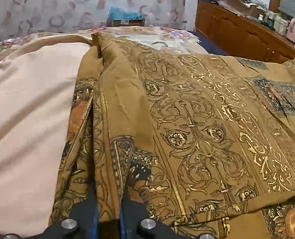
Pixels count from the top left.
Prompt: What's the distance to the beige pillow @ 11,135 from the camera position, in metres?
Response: The distance between the lens and the beige pillow @ 11,135 is 0.122 metres.

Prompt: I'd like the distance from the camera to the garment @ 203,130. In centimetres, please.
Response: The garment @ 203,130 has a depth from the camera of 18.1 centimetres.

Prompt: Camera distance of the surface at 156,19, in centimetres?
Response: The distance between the lens and the surface at 156,19 is 191.3 centimetres.

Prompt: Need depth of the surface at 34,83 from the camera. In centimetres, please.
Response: In camera coordinates, the surface at 34,83 has a depth of 16.3 centimetres.

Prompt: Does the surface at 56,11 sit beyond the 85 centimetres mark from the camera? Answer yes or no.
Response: Yes.

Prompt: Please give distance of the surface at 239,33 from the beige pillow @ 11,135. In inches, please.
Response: Between the surface at 239,33 and the beige pillow @ 11,135, the distance is 74.9 inches.

